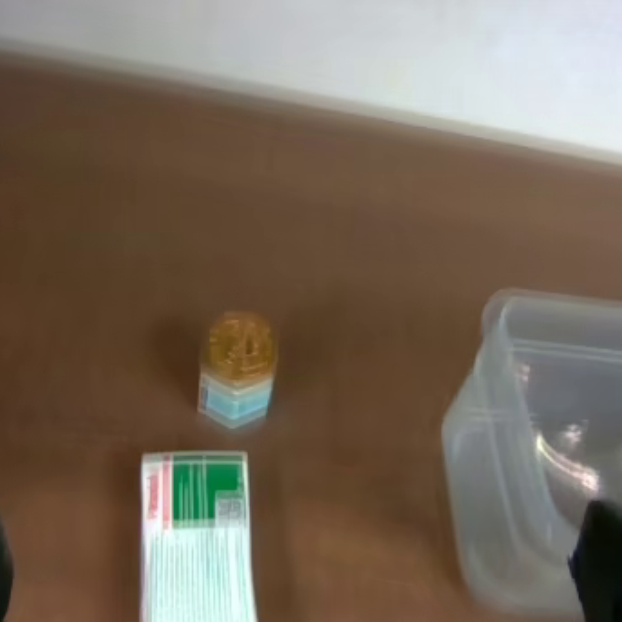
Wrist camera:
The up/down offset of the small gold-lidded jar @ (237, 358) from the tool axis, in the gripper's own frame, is 7.5 centimeters down.
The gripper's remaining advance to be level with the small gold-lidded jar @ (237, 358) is 19.2 centimeters.
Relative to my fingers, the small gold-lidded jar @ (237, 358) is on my left.
